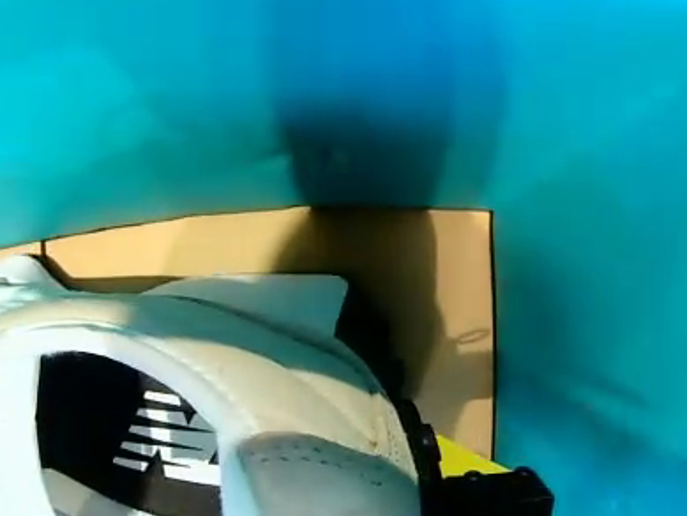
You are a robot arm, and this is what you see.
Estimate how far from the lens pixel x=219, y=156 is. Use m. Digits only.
0.092
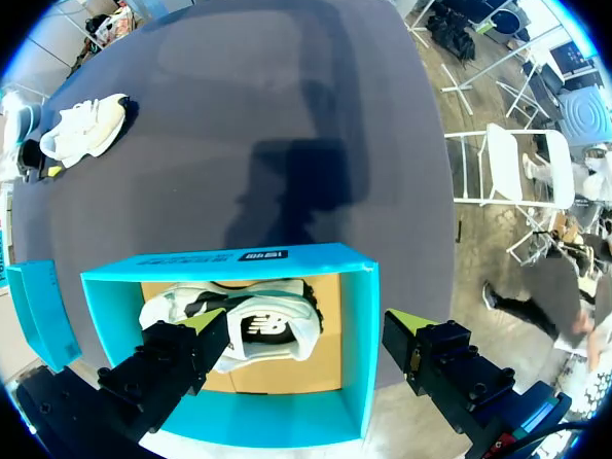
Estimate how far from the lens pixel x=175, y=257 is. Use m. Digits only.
0.268
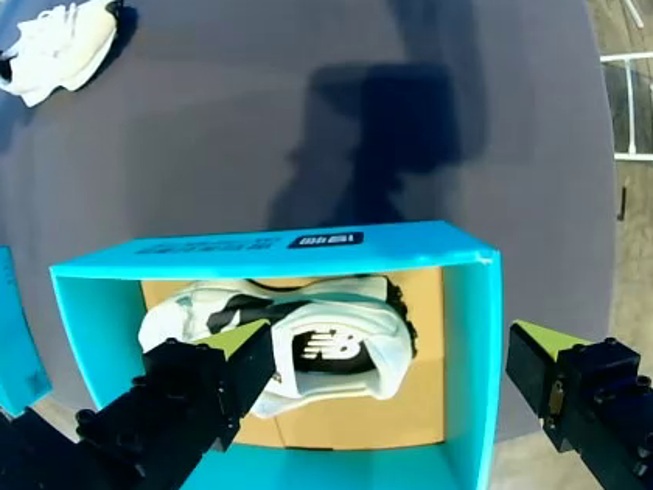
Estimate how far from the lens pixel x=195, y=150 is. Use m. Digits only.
0.332
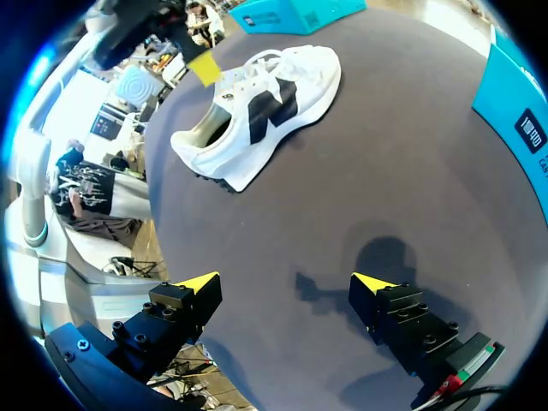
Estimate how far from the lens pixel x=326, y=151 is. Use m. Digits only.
0.224
